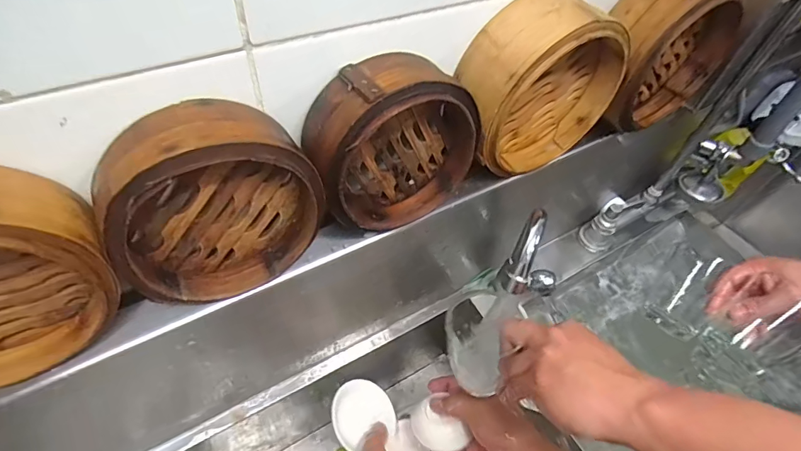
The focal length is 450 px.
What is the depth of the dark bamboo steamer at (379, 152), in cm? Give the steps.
Edge pixels: (300, 136), (479, 136)
Real size ≈ 15.2 cm
Size in pixels = 479 - 300 = 179 px
Distance from the camera = focal length · real size / size in pixels = 450 · 15.2 / 179 = 38.2 cm
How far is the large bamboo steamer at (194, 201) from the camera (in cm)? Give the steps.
Edge pixels: (92, 200), (325, 200)
Real size ≈ 17.0 cm
Size in pixels = 325 - 92 = 233 px
Distance from the camera = focal length · real size / size in pixels = 450 · 17.0 / 233 = 32.8 cm
